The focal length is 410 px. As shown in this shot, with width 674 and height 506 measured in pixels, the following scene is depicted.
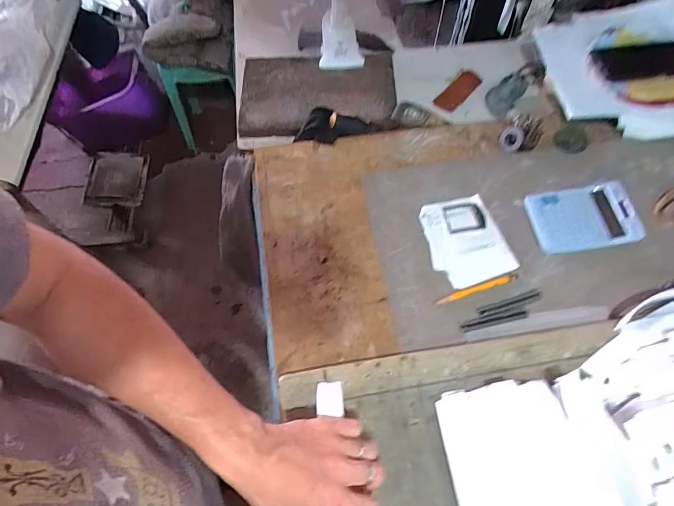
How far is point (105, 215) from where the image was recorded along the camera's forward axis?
159.4 centimetres

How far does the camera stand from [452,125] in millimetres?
691

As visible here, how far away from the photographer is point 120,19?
1.619 meters

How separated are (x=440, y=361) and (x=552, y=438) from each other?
13.4cm

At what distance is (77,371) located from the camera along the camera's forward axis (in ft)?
1.083

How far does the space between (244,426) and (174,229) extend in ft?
4.672

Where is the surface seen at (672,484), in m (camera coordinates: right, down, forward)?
(0.323, 0.223, 0.391)

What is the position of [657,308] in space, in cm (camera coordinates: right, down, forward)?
(39.8, 6.9, 50.4)

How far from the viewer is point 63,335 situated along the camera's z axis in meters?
0.312

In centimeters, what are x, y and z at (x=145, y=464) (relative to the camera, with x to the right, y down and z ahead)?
(-14.8, 16.3, 31.3)

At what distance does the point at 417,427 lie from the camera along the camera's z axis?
44.6 centimetres

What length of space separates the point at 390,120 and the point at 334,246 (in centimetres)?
25.4

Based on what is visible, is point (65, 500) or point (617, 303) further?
point (617, 303)

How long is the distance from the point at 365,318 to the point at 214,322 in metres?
0.948

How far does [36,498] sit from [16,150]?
759 millimetres

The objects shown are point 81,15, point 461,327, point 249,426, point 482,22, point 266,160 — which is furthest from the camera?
point 81,15

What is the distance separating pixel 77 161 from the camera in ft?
5.514

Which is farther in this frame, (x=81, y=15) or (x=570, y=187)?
(x=81, y=15)

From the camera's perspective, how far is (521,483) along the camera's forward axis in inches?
16.22

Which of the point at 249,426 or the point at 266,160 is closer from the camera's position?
the point at 249,426

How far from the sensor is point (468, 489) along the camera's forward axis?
16.36 inches

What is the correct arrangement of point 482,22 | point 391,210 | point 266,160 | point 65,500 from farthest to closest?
point 482,22 → point 266,160 → point 391,210 → point 65,500

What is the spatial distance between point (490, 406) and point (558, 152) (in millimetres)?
435
